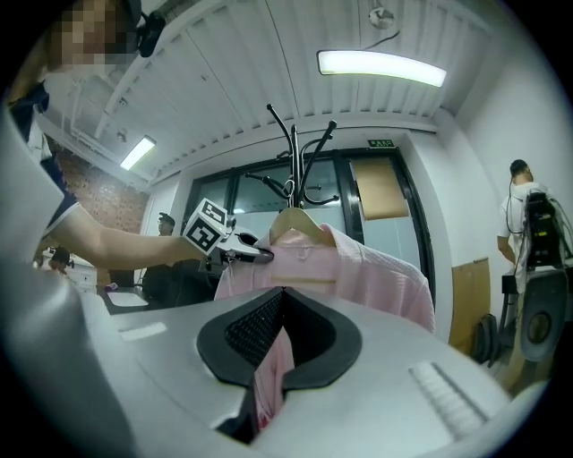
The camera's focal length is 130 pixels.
**How much distance separates the camera from the spot at column 358, row 164, in feet? Answer in JSON.**
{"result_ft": 5.2}

**I'd like the distance from the camera to the spot at column 282, row 119. Give it in feet. Answer in JSON.**
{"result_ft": 5.0}

**Let me check the distance from the spot at column 273, row 143 to the spot at column 358, row 164. Give it in feet. Answer in JSON.**
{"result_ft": 3.8}

**Range to the spot at column 354, row 185, in feet? Answer in JSON.**
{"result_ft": 4.9}

**How far does the camera sit from the spot at column 273, row 143, in feet? Answer in JSON.**
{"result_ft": 5.5}

**Does the spot at column 393, row 131 fall at a range of less than 3 feet from the camera? Answer in JSON.**
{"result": false}

